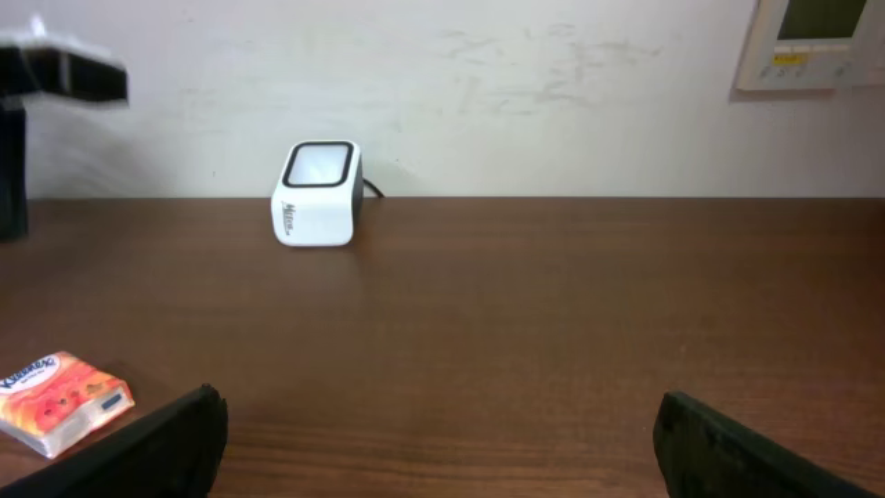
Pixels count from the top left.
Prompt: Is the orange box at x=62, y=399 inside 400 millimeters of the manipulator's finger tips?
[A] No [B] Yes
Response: B

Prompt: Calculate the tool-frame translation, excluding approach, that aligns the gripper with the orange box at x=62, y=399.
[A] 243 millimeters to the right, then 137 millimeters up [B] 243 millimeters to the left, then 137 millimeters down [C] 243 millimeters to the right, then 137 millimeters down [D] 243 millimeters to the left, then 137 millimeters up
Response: B

